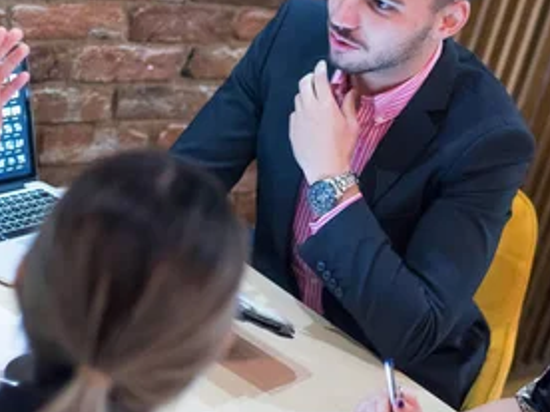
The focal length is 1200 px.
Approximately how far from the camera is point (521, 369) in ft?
11.7

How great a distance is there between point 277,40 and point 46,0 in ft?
1.47

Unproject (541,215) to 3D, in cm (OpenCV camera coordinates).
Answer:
(74, 3, 332)

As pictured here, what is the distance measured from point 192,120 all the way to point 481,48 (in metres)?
0.84

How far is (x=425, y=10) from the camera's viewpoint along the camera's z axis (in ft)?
6.59

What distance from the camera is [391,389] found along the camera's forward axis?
5.18 ft

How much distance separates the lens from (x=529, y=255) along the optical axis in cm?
213

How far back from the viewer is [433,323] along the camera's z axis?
1884 mm

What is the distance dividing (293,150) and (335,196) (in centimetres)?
15

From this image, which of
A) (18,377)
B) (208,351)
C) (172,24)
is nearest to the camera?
(208,351)

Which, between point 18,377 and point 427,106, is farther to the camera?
point 427,106

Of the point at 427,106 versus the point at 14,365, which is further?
the point at 427,106

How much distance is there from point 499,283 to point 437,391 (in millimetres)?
225

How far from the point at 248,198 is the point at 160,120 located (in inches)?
13.0

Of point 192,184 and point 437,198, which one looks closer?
point 192,184

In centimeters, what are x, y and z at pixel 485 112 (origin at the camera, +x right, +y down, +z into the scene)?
(36, -16, 204)

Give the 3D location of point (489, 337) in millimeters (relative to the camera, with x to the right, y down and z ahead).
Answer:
(388, 238, 2160)

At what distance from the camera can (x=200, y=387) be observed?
1.65 meters

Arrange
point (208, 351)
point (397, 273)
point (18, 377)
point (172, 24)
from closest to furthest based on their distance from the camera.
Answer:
point (208, 351), point (18, 377), point (397, 273), point (172, 24)

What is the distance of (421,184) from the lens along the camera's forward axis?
6.62 ft

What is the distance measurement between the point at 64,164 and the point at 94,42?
26 centimetres

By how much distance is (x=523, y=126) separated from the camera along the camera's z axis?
2.03m

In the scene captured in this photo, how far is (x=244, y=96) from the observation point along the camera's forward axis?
2.18 m
